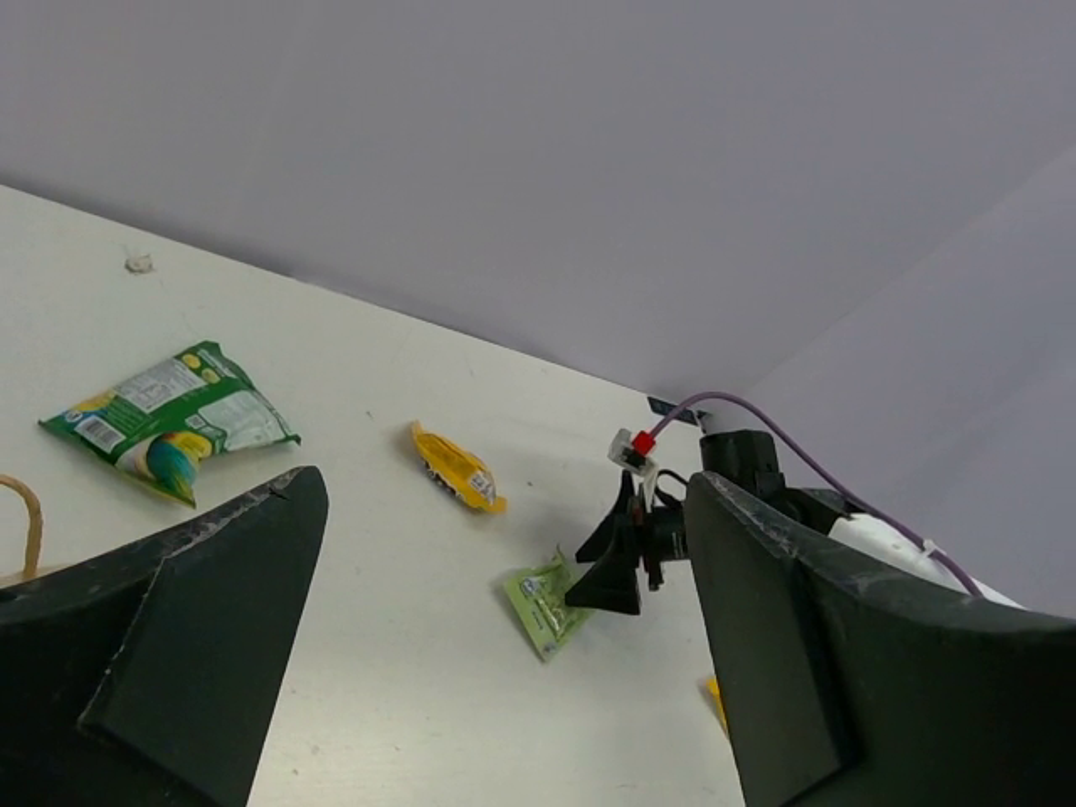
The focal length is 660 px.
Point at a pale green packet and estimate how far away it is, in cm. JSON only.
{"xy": [535, 592], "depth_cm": 67.5}
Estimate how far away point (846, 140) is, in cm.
72.7
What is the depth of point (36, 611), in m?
0.07
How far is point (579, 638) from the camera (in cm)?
69.3
